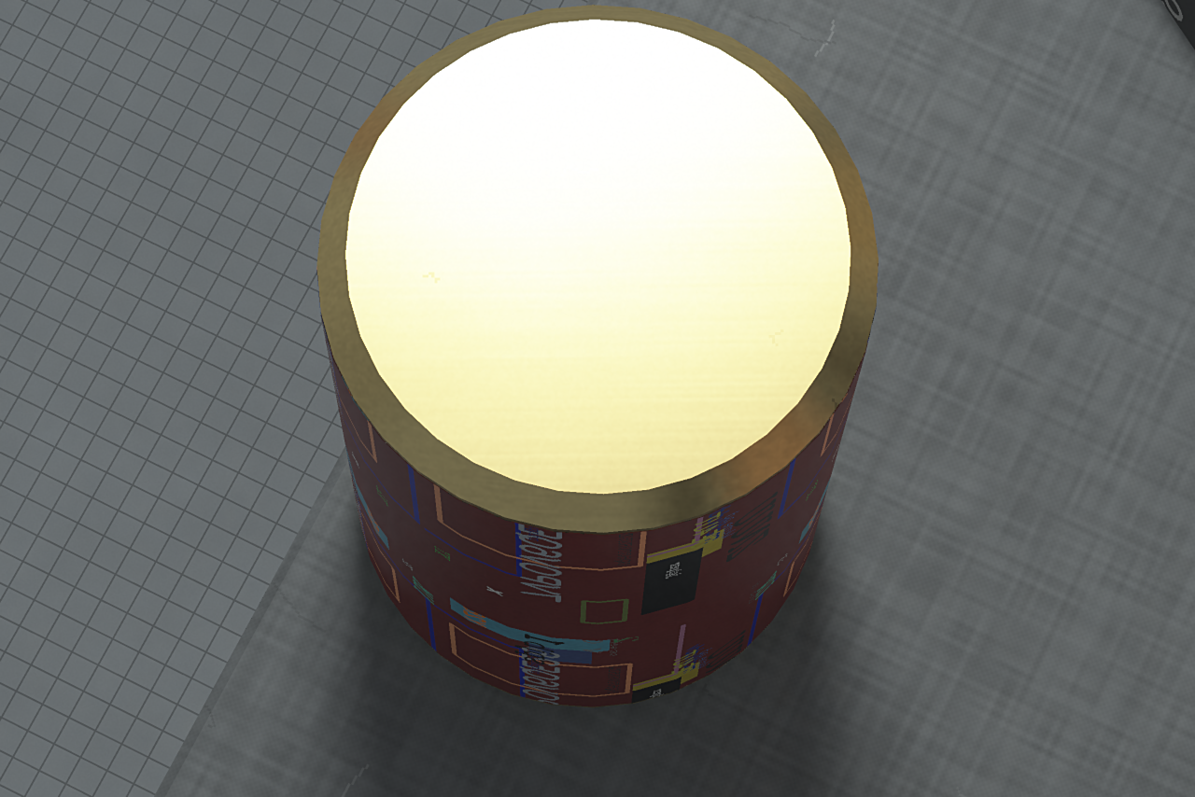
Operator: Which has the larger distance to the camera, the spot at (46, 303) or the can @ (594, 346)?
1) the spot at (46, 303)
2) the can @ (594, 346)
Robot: 1
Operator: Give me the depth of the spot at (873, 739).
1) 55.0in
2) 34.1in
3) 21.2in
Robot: 3
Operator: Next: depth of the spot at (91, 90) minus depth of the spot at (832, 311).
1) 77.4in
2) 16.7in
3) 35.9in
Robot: 3
